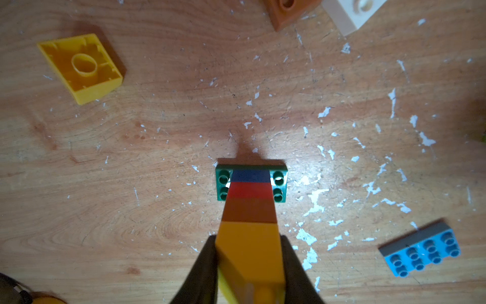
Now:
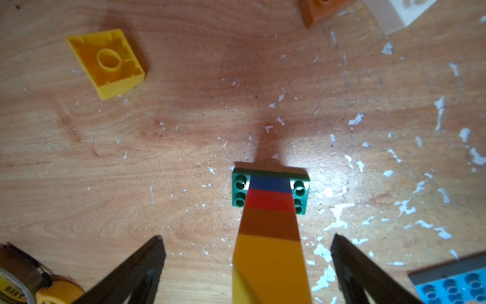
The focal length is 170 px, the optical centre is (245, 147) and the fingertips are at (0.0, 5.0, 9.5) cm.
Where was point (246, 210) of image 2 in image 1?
[228, 201]
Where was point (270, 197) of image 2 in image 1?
[251, 188]
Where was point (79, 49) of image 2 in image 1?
[52, 55]
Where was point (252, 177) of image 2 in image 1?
[235, 172]
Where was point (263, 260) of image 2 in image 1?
[242, 241]
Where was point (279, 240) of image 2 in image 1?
[259, 223]
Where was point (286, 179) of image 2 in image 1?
[266, 171]
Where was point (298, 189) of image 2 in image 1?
[278, 179]
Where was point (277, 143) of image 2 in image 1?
[256, 138]
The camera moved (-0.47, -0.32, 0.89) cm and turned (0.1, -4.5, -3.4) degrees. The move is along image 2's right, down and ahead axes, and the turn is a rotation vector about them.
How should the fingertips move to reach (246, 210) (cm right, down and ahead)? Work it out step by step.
Match in image 1: (228, 201)
Lens distortion: small, but non-square pixels can throw off triangulation
Depth: about 10.4 cm
Right of the camera: about 0.0 cm
Down from the camera: about 3.6 cm
From the fingertips = (right, down, depth) - fingertips = (0.0, 3.6, 10.4) - (0.0, 5.0, 9.5) = (0.0, -1.4, 0.9) cm
Is that point where the fingertips would close? maybe
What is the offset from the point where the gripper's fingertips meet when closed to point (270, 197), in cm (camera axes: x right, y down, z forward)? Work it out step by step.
Match in image 1: (251, 188)
Lens distortion: small
Without the rotation = (251, 188) rotated by (-0.1, 4.5, 3.4) degrees = (262, 189)
Disparity in x = 262 - 270 = -8 px, too small to triangulate
Depth: about 11.5 cm
Right of the camera: about 1.7 cm
Down from the camera: about 3.2 cm
From the fingertips = (right, down, depth) - fingertips = (1.7, 3.2, 11.5) - (0.0, 5.0, 9.5) = (1.7, -1.8, 2.0) cm
Is that point where the fingertips would close? no
